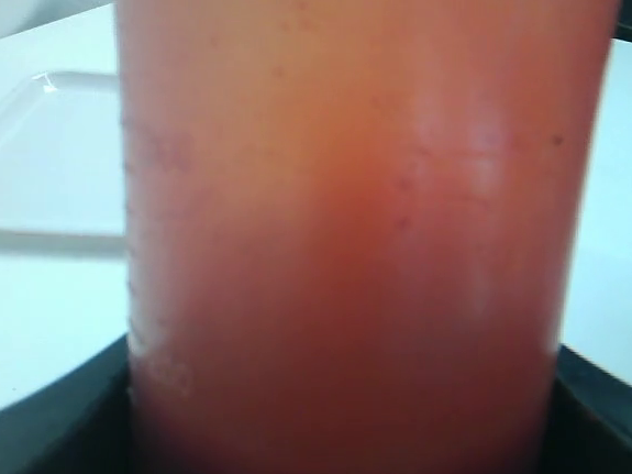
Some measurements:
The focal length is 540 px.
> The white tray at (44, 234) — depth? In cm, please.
29.6 cm.
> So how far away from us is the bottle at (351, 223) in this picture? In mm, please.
66 mm.
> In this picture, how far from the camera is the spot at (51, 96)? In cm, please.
41.9 cm.
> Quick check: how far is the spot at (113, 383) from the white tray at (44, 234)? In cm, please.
24.1 cm.
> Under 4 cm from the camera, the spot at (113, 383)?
No.
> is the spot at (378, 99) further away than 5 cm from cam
Yes.
